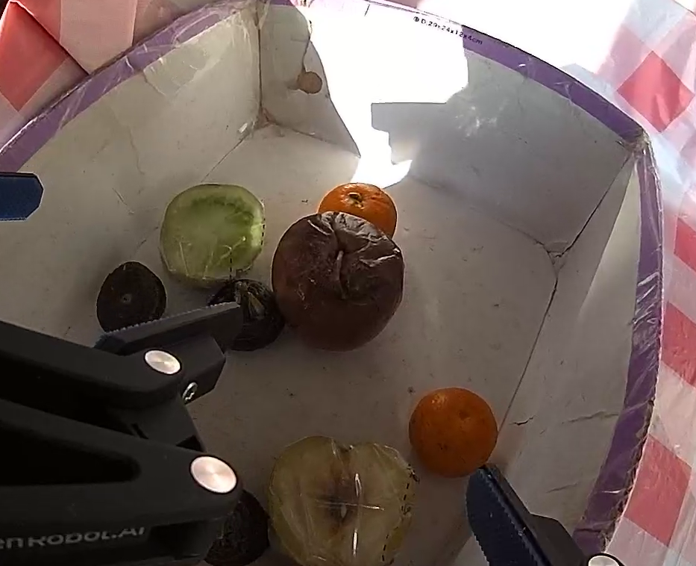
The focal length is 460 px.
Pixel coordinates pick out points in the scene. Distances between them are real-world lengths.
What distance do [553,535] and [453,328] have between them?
0.18 metres

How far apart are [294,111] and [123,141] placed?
5.31 inches

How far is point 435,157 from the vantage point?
29.4cm

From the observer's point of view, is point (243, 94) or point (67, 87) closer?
point (67, 87)

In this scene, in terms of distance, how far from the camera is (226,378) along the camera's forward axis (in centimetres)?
23.0

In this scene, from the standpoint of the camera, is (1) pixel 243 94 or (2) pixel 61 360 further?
(1) pixel 243 94

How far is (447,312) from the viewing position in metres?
0.26

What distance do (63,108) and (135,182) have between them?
0.07 metres

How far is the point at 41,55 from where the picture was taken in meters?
0.16

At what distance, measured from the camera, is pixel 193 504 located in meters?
0.06

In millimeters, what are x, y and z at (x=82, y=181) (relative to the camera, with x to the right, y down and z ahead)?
(-135, -58, 208)

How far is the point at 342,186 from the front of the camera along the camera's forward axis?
0.856ft

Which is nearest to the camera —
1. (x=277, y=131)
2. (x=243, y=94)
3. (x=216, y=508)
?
(x=216, y=508)

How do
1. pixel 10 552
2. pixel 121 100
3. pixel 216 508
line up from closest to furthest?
pixel 10 552
pixel 216 508
pixel 121 100

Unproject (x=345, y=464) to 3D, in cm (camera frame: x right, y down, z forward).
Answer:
(0.0, 7.1, 17.2)

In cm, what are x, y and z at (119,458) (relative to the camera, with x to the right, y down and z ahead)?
(-3.3, 2.5, 5.7)

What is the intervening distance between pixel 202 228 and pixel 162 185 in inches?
2.27

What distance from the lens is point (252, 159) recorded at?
31.5 centimetres

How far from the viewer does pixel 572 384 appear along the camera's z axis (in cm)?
17.7

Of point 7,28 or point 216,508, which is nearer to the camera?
point 216,508

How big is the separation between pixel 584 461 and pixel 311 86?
27.5 centimetres

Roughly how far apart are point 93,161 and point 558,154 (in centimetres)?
25.3

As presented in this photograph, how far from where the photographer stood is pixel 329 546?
0.16 m
